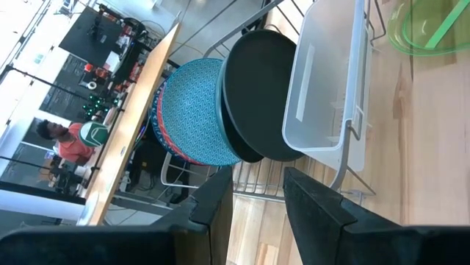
Horizontally, the blue-speckled plate at pixel 188,99 is offset from the gripper to the left.
